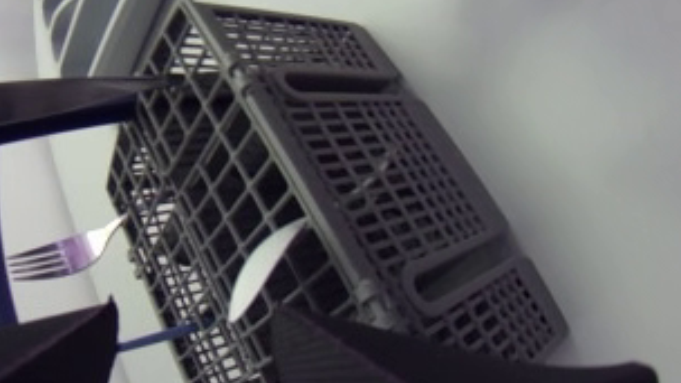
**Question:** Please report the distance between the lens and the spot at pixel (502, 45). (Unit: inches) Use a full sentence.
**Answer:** The spot at pixel (502, 45) has a depth from the camera of 9.3 inches.

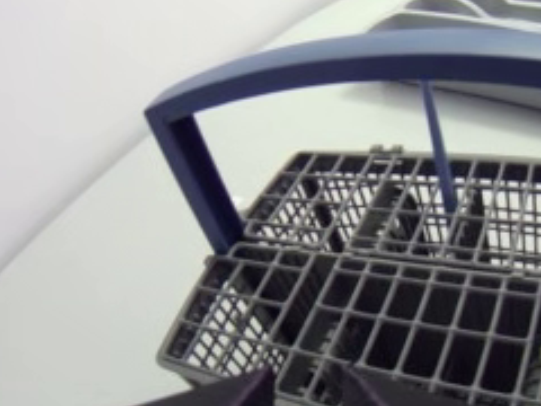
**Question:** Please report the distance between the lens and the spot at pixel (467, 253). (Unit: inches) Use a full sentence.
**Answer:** The spot at pixel (467, 253) has a depth from the camera of 8.0 inches.

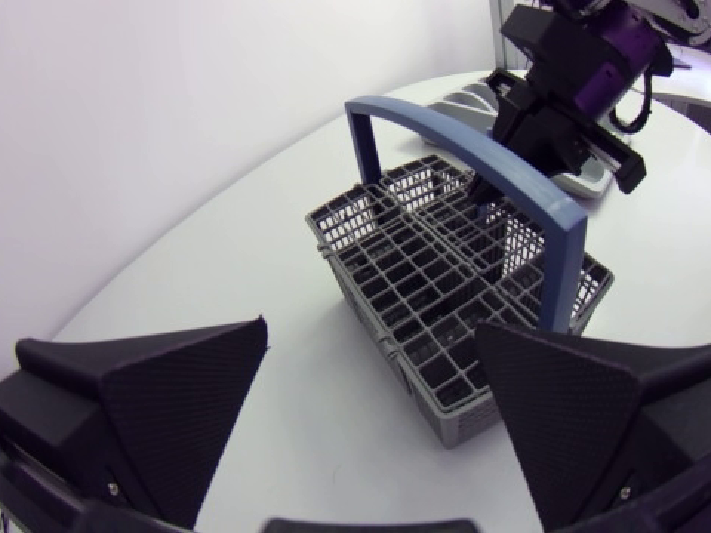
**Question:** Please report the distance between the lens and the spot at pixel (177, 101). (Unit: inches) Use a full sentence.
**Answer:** The spot at pixel (177, 101) has a depth from the camera of 20.3 inches.

